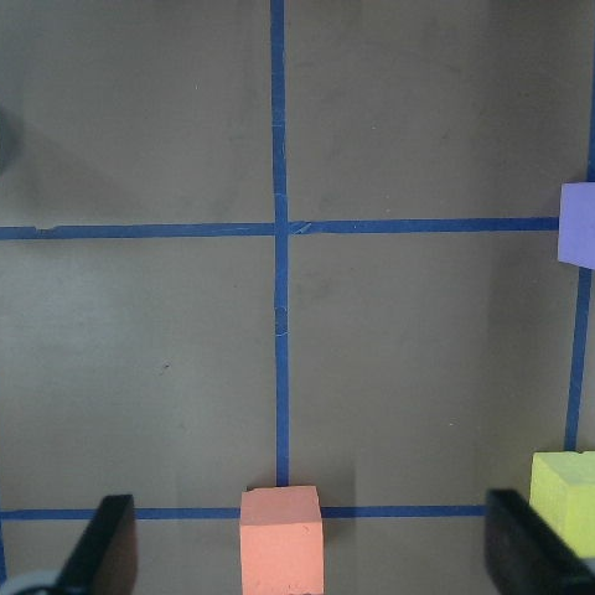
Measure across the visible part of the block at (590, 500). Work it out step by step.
Physical size ≈ 8.1 cm
Edges: (590, 451), (590, 557)
Size in pixels = 557 - 451 = 106 px
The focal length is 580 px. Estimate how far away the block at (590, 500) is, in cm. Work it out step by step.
Depth = focal length · physical size / size in pixels = 580 · 8.1 / 106 = 44.3 cm
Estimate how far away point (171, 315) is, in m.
0.458
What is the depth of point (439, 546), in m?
0.489
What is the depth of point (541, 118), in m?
0.429
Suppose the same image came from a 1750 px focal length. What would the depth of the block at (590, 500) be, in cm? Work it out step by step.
Depth = focal length · physical size / size in pixels = 1750 · 8.1 / 106 = 133.7 cm
